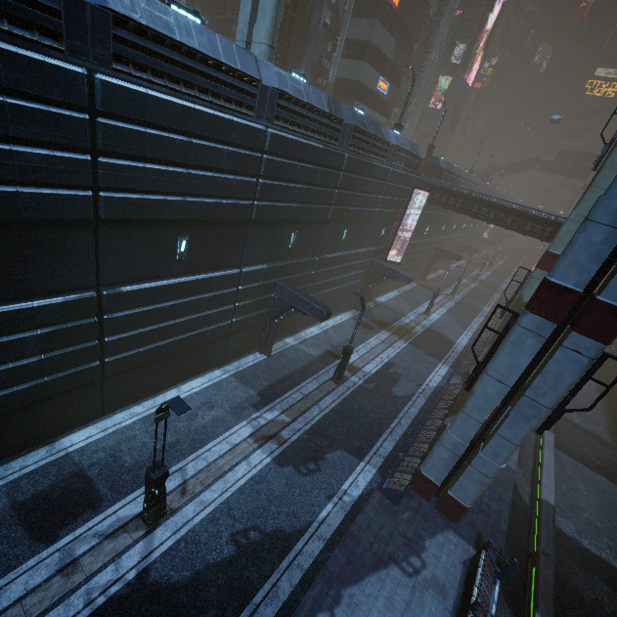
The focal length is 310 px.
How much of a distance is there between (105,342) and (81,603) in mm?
7241

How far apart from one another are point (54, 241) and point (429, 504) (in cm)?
1660

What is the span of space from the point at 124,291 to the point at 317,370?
38.9ft

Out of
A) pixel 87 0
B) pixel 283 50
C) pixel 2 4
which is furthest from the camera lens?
pixel 283 50

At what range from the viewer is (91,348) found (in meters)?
10.8

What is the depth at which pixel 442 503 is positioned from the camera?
508 inches

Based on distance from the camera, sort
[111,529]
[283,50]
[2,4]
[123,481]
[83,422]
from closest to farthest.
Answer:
[2,4], [111,529], [123,481], [83,422], [283,50]

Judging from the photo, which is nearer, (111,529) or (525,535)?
(111,529)

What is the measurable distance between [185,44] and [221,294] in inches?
350

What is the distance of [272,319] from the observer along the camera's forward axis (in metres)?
18.1

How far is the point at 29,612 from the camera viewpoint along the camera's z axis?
25.6 ft

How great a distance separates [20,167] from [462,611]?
17700 mm

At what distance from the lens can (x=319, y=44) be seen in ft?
83.4

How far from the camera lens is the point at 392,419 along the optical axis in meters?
17.3

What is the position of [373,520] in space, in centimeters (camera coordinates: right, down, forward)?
(248, 818, 1212)

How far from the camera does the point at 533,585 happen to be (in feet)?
40.9

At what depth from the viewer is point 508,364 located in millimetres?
10343

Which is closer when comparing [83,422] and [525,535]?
[83,422]

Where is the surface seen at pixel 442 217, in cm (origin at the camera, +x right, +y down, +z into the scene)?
(1571, -1069, 3673)

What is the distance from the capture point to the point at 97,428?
12.4m

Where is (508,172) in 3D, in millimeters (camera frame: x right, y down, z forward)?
(44008, -29876, 68697)

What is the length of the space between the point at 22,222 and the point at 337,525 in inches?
539

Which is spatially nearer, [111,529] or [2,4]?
[2,4]
